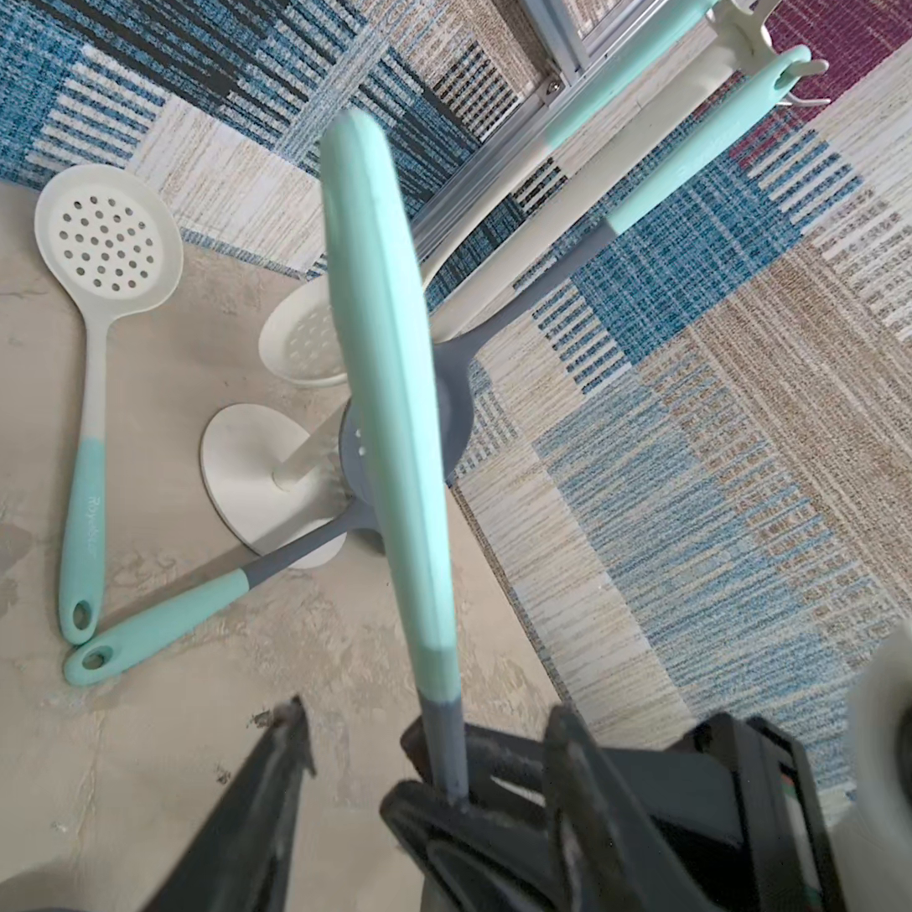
With the gripper as reference, the handle @ [82, 573] sits to the left.
Along the tool axis, the handle @ [82, 573] sits beyond the tool tip by 0.161 meters.
